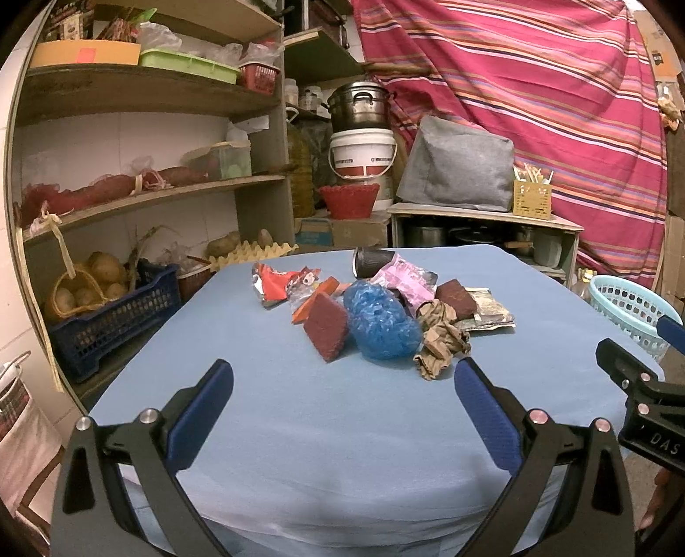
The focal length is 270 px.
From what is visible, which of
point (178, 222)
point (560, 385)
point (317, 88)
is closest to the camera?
point (560, 385)

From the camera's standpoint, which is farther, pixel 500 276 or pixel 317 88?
pixel 317 88

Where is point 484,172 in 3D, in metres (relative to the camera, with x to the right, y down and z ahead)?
(0.526, -0.393, 0.847)

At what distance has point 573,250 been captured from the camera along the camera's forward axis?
2.381 ft

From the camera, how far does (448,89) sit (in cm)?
99.5

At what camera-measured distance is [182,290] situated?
59.3 cm

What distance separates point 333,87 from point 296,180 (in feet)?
2.183

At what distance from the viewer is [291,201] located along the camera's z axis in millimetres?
944

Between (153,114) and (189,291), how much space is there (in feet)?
1.912

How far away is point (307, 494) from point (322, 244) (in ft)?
2.867

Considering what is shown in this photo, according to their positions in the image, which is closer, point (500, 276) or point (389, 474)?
point (389, 474)

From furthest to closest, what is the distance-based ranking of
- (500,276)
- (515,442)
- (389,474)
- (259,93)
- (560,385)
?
(259,93) > (500,276) > (560,385) > (389,474) > (515,442)

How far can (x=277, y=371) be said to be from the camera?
27.6 centimetres

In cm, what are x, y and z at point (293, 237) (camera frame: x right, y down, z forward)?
(-18.0, -15.4, 98.3)

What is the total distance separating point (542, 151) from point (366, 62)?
98.4cm

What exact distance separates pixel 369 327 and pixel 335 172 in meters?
1.037

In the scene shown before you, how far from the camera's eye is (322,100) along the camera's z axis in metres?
1.205

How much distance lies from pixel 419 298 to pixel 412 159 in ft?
3.004

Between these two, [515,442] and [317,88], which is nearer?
[515,442]

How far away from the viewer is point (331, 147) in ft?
3.702

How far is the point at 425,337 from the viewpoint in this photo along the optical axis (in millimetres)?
263

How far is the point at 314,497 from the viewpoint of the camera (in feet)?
0.463

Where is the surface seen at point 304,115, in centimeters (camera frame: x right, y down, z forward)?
(-17.7, -76.7, 109.5)
